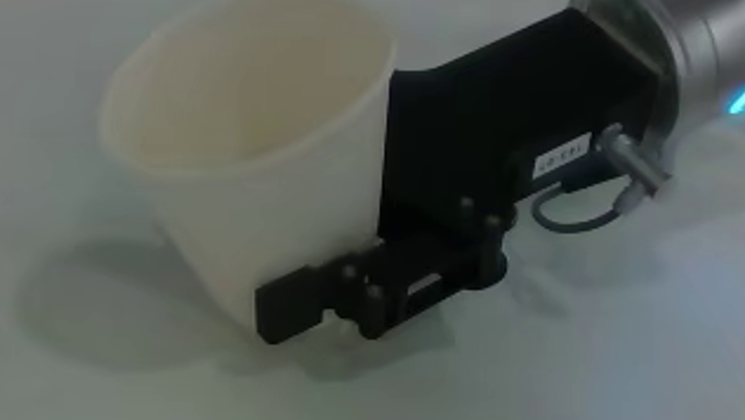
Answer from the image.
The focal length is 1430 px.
The true width of the paper cup near <244, 116> is 7.7cm.
The range from the camera to the paper cup near <244, 116> is 41.6cm.
